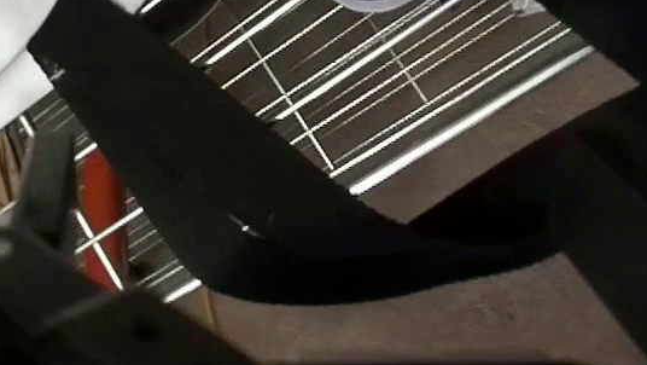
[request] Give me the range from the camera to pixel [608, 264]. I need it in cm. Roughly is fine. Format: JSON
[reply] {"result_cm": 15}
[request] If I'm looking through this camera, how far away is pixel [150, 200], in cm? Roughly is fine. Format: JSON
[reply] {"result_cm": 31}
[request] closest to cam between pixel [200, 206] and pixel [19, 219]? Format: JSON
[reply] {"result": "pixel [19, 219]"}
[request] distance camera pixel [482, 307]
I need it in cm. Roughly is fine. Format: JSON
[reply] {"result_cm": 134}
